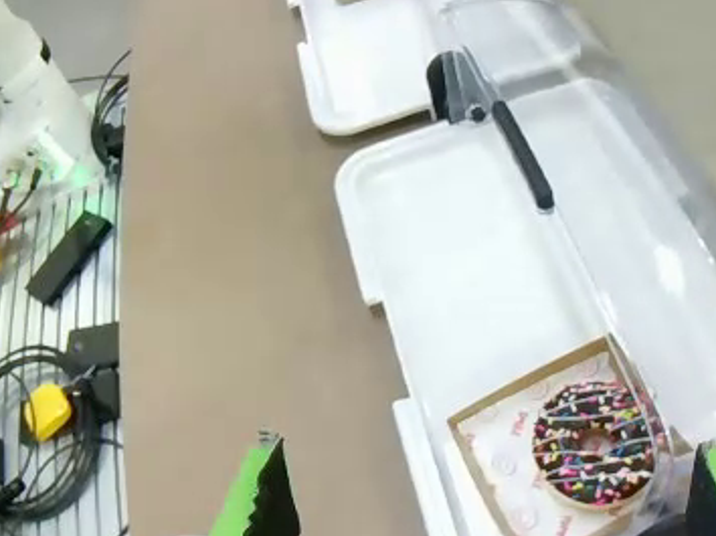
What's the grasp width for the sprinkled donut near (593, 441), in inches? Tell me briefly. The sprinkled donut near (593, 441): about 3.3 in.
